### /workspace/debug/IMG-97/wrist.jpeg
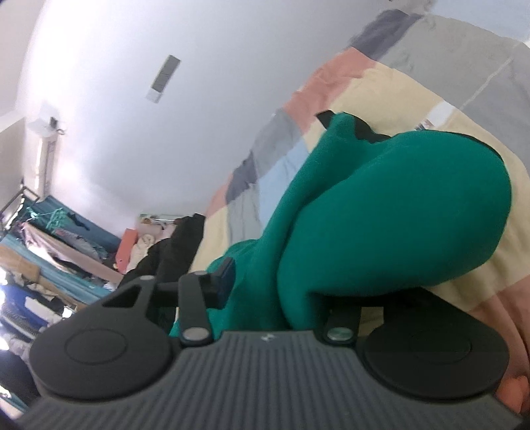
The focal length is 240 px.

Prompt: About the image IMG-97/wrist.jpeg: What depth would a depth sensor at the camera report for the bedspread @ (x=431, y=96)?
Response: 0.23 m

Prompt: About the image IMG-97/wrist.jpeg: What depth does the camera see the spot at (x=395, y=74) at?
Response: 0.30 m

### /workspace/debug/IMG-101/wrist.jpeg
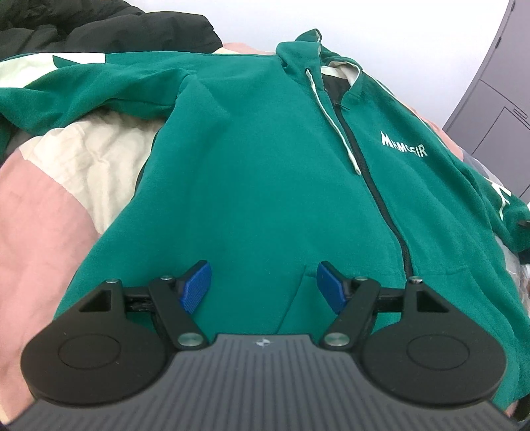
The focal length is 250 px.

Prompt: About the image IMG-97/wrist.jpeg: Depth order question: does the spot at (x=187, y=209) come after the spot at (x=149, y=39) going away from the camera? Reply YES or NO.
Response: YES

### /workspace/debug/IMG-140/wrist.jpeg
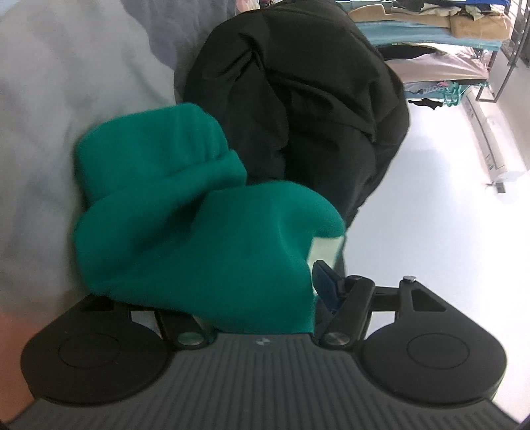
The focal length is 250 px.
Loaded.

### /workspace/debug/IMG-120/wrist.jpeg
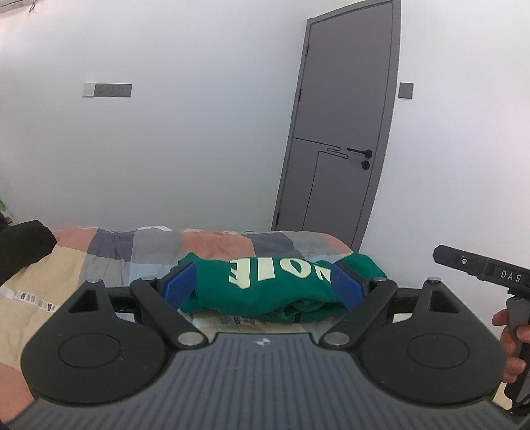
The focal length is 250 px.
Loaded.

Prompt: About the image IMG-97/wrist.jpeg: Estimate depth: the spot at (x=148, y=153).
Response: 1.61 m

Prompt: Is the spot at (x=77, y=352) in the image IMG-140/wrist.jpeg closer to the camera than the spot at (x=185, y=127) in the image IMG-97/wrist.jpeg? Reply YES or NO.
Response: YES

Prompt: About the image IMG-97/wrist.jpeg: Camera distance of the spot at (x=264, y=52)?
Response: 1.28 m

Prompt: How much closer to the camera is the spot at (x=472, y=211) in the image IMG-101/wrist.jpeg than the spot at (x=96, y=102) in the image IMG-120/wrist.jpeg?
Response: 0.93 m

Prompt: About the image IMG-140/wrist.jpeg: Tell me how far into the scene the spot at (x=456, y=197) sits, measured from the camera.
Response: 1.35 m

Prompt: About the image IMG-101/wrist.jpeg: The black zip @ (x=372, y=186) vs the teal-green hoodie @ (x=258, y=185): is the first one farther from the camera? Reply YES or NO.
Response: YES

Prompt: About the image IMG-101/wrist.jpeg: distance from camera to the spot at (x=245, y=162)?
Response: 0.25 m

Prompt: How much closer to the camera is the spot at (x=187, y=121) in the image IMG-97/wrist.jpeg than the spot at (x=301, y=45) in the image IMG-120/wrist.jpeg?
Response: 0.29 m

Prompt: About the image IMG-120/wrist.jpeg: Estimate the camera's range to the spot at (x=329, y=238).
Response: 1.08 m

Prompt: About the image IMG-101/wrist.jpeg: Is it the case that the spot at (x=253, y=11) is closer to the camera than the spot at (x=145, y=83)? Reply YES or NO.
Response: NO

